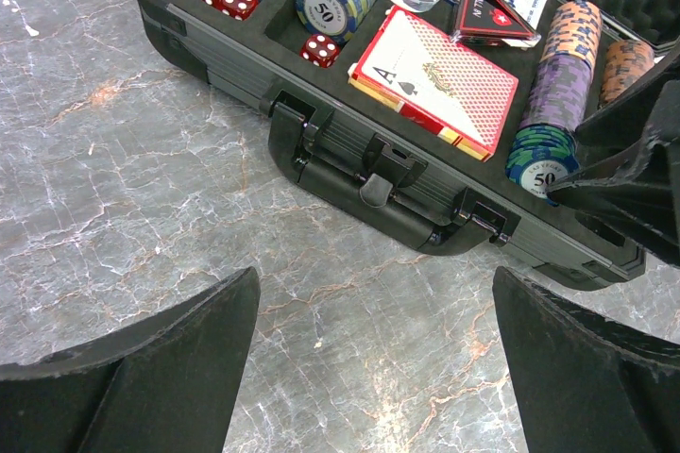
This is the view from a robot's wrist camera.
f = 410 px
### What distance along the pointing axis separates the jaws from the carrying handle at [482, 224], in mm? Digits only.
65

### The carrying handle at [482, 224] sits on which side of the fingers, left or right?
right

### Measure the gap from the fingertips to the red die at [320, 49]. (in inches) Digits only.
5.9

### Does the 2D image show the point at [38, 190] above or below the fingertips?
Above

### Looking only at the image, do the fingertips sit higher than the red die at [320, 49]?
No

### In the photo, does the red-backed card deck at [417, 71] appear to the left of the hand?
No

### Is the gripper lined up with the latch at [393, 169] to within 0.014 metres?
No

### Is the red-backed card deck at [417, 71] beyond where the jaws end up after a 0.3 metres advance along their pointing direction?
No

